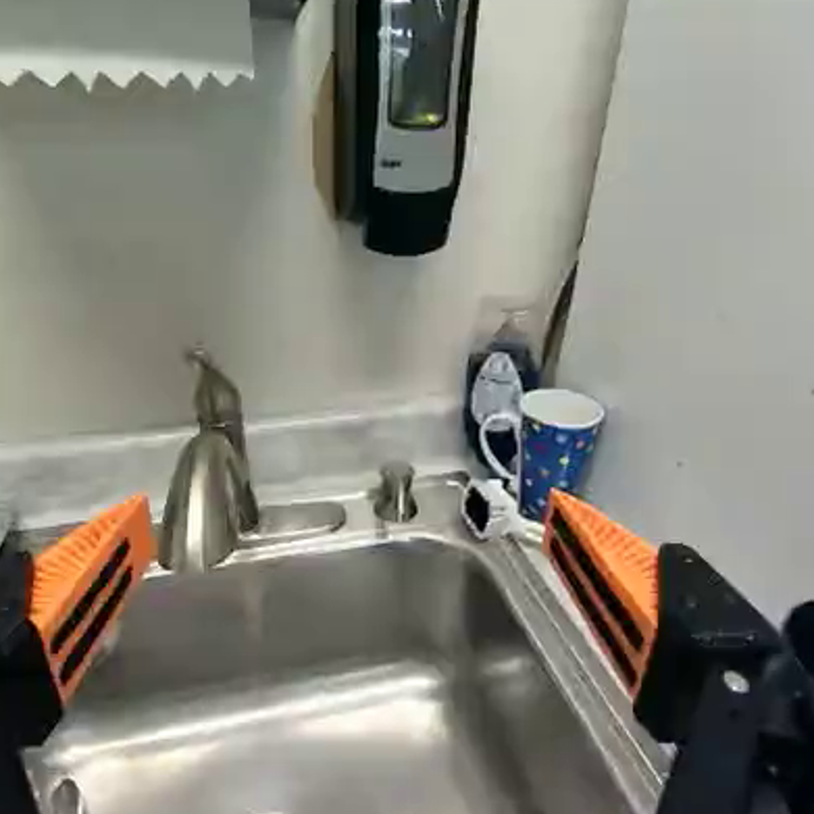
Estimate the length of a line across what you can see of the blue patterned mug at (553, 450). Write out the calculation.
True size ≈ 11.2 cm
Edge pixels: (518, 403), (578, 482)
Size in pixels = √((578 − 518)² + (482 − 403)²) = 99 px
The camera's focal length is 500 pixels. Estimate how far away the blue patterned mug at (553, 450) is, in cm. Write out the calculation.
Depth = focal length × true size ÷ size in pixels = 500 × 11.2 ÷ 99 = 56.6 cm
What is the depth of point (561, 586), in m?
0.51
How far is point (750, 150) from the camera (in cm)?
36.9
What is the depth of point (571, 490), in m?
0.57
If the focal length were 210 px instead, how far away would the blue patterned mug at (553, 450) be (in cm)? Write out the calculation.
Depth = focal length × true size ÷ size in pixels = 210 × 11.2 ÷ 99 = 23.8 cm
